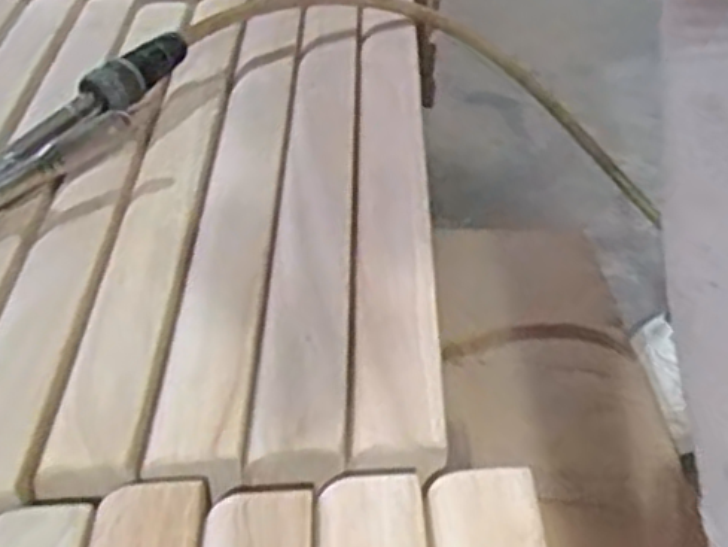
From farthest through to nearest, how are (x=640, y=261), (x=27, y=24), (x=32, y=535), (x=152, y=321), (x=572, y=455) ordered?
(x=640, y=261), (x=27, y=24), (x=572, y=455), (x=152, y=321), (x=32, y=535)

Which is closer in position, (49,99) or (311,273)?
(311,273)

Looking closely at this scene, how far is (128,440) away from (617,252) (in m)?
0.613

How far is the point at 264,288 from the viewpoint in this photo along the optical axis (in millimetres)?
443

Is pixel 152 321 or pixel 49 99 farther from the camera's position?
pixel 49 99

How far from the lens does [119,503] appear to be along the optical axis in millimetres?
350

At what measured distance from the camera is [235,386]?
0.395m

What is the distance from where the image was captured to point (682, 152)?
0.275 meters

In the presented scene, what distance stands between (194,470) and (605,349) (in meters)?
0.375

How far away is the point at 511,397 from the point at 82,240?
0.293 meters

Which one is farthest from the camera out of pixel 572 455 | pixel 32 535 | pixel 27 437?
pixel 572 455

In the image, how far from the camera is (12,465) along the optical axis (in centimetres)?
36.5

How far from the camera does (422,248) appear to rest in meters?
0.463

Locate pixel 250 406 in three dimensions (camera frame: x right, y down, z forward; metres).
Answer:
(-0.045, 0.053, 0.388)

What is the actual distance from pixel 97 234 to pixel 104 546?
183 millimetres

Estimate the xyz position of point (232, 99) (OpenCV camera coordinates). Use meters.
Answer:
(-0.078, -0.105, 0.576)

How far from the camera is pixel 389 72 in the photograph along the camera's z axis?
23.94 inches

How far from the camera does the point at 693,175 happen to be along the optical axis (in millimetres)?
272

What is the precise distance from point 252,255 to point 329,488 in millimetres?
143

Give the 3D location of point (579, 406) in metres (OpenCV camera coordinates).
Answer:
(0.141, 0.086, 0.622)

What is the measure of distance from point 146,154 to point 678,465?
0.374 metres

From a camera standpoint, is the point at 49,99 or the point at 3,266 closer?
the point at 3,266

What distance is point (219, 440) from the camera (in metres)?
0.374
